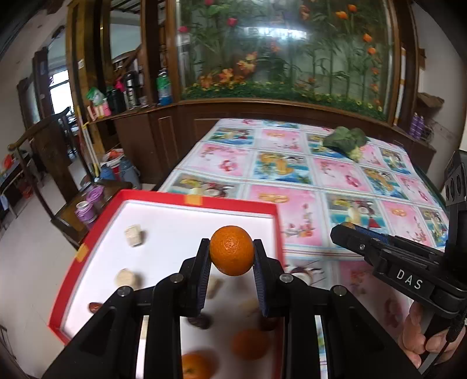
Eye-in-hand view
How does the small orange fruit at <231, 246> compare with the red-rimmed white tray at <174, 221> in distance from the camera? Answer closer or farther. closer
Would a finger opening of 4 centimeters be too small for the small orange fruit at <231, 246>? nope
